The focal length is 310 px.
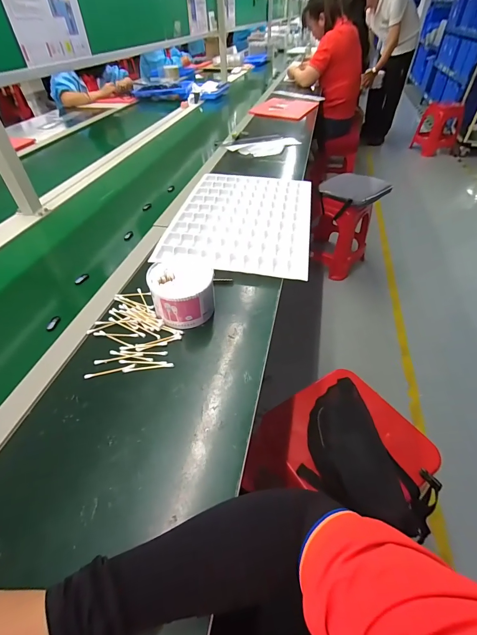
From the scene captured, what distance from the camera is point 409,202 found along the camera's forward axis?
2.32 m

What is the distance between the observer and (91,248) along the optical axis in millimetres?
1129

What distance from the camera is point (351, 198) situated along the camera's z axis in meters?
1.54

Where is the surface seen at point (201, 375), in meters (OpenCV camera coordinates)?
(-0.058, 0.092, 0.488)

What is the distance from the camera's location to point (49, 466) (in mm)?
368

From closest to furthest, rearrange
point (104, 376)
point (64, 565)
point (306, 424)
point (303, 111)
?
1. point (64, 565)
2. point (104, 376)
3. point (306, 424)
4. point (303, 111)

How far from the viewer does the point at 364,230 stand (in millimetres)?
1833

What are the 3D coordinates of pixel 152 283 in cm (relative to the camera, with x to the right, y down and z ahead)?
(-14.0, -5.6, 50.3)

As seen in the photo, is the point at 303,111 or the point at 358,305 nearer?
the point at 358,305

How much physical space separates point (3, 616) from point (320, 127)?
8.954 ft

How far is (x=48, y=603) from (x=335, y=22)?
2787mm

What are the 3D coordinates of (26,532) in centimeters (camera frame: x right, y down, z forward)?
(-22.1, 22.5, 32.3)

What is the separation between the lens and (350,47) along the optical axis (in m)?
1.94

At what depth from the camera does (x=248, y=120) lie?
1571mm

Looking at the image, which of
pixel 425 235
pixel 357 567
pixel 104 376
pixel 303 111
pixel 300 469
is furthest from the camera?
pixel 425 235

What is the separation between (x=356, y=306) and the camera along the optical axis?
1.40m

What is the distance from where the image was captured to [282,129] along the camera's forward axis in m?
1.61

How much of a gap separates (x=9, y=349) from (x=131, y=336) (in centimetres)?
63.8

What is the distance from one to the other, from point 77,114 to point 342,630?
2.33m

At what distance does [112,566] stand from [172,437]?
0.17m

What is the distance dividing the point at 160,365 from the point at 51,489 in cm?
19.6

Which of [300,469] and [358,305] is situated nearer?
[300,469]
